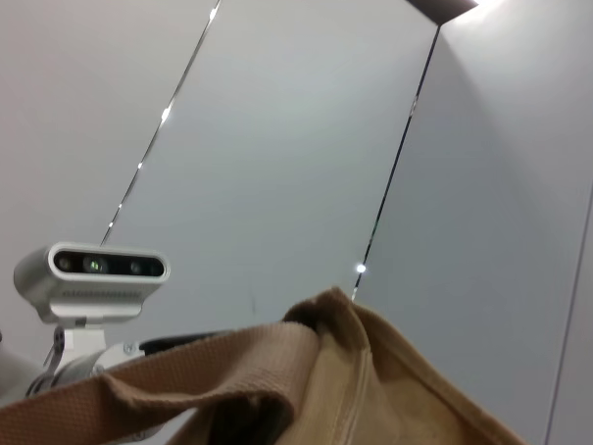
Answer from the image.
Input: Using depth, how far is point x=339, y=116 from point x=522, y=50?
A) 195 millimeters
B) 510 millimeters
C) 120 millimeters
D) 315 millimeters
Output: D
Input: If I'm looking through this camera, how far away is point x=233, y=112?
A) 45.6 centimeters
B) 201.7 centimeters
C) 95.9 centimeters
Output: C
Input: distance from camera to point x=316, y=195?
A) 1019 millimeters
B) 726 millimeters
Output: A
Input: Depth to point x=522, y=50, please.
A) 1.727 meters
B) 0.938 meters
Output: B
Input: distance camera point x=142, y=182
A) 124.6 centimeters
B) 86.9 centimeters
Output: B
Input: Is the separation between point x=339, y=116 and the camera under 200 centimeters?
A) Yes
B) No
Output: A
